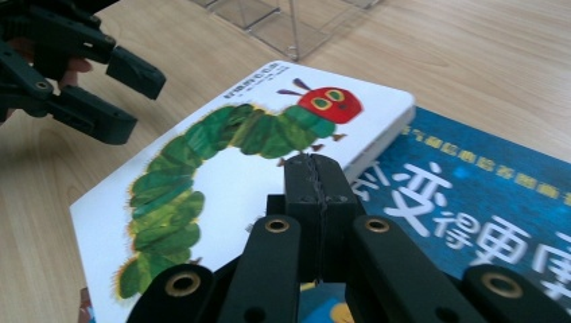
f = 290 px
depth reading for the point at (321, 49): 0.28m.
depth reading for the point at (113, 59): 0.21m.
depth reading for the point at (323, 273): 0.08m.
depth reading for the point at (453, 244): 0.13m.
